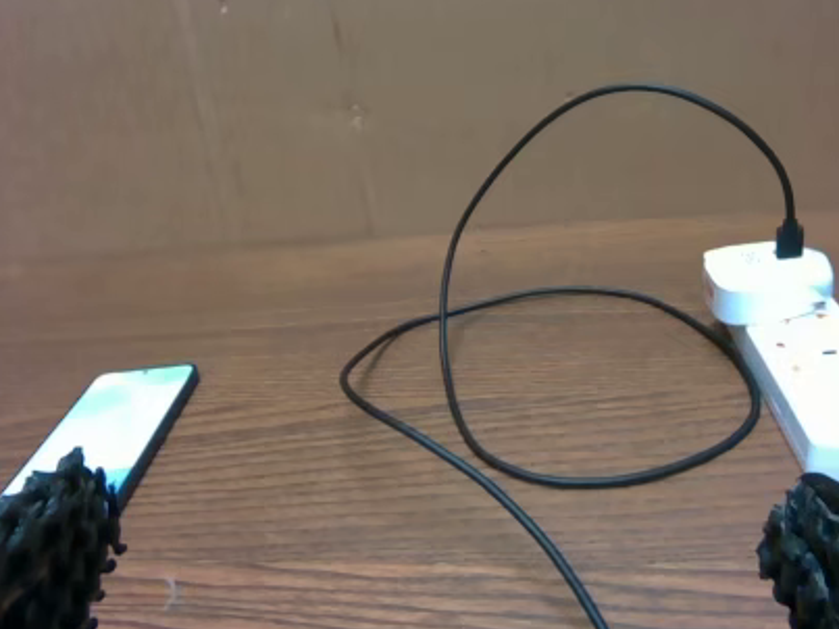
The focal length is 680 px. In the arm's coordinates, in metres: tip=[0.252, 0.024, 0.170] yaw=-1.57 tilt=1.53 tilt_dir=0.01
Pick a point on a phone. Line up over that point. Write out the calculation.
Phone: at (115, 425)
Where the gripper would land: below the image
Gap right in the image ≈ -0.237 m
Gap up in the image ≈ 0.250 m
Image right, in the arm's axes = (cos(yaw), sin(yaw)) = (cos(-1.57), sin(-1.57)) = (0.001, -1.000)
Image up, in the arm's axes = (-sin(yaw), cos(yaw)) = (1.000, 0.001)
Move = gap right · image right + gap up · image up = -0.237 · (0.001, -1.000) + 0.250 · (1.000, 0.001) = (0.250, 0.237) m
Target = tip + move = (0.252, 0.024) + (0.250, 0.237) = (0.502, 0.261) m
Length of the move = √(0.250² + 0.237²) = 0.344 m
Lined up before the move (within 0.02 m)? 0.344 ≥ 0.02, so no
